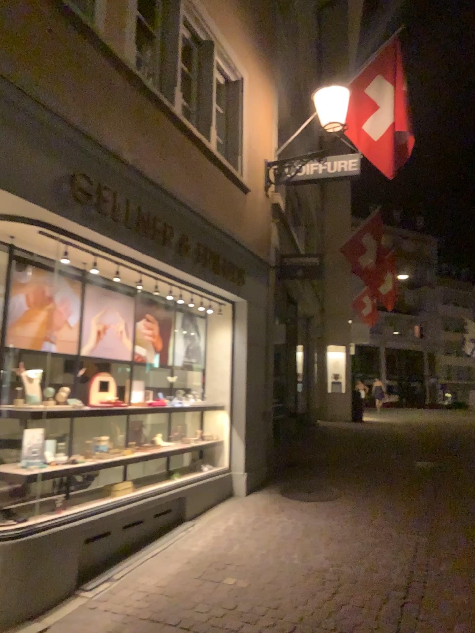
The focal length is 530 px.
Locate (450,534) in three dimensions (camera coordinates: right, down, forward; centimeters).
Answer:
(185, 195, 462)

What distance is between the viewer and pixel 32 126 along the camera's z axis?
3199 mm

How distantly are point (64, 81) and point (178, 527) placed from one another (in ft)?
12.6

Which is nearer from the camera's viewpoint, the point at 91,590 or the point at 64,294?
the point at 91,590

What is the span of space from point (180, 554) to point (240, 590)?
2.58 feet

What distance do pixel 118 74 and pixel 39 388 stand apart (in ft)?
8.07

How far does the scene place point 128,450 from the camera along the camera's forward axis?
4.78 metres

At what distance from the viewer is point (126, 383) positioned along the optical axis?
196 inches

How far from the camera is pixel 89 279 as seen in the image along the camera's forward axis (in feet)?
15.1

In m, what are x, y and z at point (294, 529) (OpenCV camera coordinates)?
(0.52, 1.97, 4.77)

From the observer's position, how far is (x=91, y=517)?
3.82 meters

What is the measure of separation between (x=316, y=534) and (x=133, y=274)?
277cm

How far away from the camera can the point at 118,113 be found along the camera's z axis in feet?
13.5

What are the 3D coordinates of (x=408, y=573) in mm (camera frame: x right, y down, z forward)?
(1242, 1911, 3850)

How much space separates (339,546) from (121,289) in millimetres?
2942

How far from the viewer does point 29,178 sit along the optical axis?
318cm

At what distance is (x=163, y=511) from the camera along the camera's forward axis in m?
4.81

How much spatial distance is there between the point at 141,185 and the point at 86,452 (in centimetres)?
221

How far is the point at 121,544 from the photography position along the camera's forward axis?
424cm
